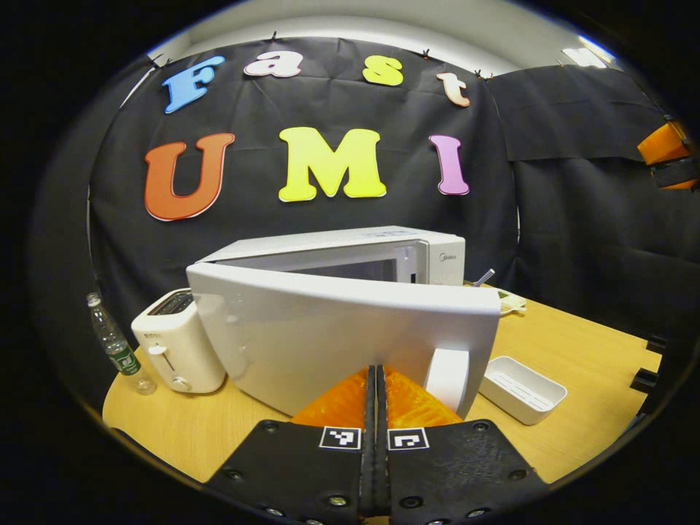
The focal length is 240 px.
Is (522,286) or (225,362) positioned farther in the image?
(522,286)

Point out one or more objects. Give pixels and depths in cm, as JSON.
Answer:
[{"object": "white box-shaped microwave oven", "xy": [356, 245], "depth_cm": 31.1}]

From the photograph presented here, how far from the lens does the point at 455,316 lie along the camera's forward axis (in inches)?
4.35

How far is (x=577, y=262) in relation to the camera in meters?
0.69

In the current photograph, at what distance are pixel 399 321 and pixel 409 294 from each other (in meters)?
0.02

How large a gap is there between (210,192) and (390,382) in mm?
684

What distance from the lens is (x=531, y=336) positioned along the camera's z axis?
0.37 m

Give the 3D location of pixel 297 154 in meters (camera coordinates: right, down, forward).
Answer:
(-0.169, -0.371, 0.630)

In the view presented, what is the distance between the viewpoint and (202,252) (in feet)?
1.85

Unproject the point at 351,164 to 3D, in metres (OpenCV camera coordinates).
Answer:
(-0.003, -0.355, 0.686)

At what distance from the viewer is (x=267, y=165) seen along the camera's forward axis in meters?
0.61

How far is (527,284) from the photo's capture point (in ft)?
2.69

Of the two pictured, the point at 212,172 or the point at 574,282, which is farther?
the point at 574,282

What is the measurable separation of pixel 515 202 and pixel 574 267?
18.27 inches

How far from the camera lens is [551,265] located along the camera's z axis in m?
0.73

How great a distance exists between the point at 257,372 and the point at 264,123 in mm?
739

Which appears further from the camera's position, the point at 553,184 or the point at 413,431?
the point at 553,184

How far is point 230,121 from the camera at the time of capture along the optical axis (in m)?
0.53
